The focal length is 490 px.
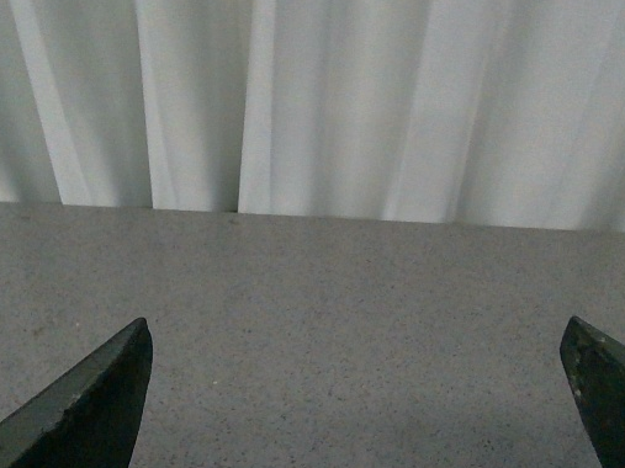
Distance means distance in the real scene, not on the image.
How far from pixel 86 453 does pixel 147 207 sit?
0.694 metres

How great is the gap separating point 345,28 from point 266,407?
1.397 ft

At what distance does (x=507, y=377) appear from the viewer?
0.452m

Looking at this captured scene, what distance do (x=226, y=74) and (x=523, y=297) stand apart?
1.481 feet

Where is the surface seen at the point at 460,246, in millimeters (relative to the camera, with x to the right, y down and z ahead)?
(194, 17, 649)

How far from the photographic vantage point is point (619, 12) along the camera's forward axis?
1.735ft

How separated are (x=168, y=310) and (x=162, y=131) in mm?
245

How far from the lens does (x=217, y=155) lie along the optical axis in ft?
2.216

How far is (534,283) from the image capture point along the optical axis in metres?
0.581

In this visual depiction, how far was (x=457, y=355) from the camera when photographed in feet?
1.558

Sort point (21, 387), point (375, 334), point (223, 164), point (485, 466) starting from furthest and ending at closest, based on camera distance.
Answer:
1. point (223, 164)
2. point (375, 334)
3. point (21, 387)
4. point (485, 466)

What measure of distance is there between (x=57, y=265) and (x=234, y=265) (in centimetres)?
21.3

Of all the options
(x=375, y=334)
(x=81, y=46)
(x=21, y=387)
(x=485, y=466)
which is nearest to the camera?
(x=485, y=466)

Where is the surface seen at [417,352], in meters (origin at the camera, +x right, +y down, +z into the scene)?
(0.101, 0.115, 0.476)

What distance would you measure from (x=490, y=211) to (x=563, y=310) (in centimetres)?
19.4

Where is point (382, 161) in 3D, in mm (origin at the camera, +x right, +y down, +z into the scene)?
(95, -98, 668)

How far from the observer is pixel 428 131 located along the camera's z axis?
2.052 ft

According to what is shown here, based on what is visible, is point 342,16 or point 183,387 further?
point 342,16

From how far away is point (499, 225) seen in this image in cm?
70.1

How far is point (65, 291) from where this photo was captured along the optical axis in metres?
0.540

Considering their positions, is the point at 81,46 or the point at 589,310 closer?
the point at 589,310

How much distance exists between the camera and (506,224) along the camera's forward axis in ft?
2.300
